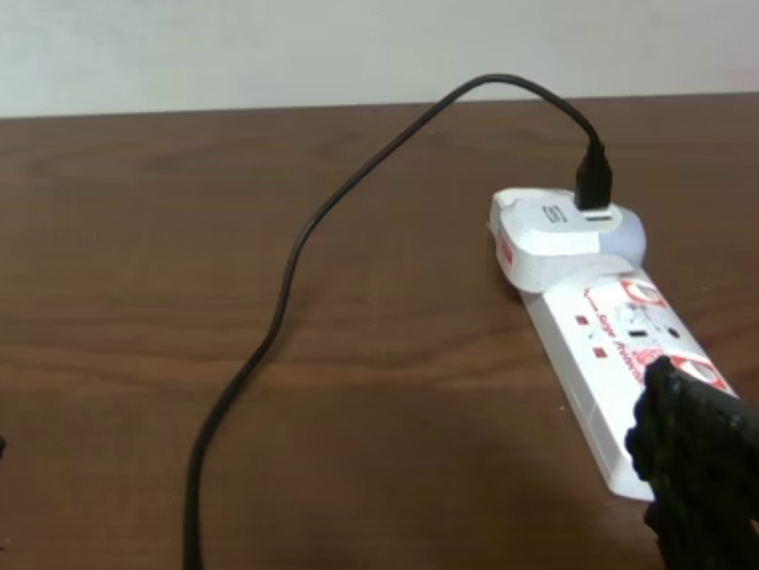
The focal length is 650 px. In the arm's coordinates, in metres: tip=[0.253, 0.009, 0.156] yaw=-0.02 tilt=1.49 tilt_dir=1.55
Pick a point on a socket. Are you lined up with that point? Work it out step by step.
Socket: pixel (593, 320)
Spot straight below the gripper: below the picture
Offset right in the picture ~ 0.142 m
Offset up in the picture ~ 0.185 m
Picture right, in the arm's axes = (cos(yaw), sin(yaw)) = (cos(-0.02), sin(-0.02)) = (1.000, -0.020)
Picture up, in the arm's axes = (-sin(yaw), cos(yaw)) = (0.020, 1.000)
Move = offset right * picture right + offset up * picture up = 0.142 * (1.000, -0.020) + 0.185 * (0.020, 1.000) = (0.146, 0.182) m
New position = tip + move = (0.253, 0.009) + (0.146, 0.182) = (0.399, 0.191) m
Length of the move = sqrt(0.146**2 + 0.182**2) = 0.233 m
Lined up (within 0.02 m)? 0.233 >= 0.02, so no
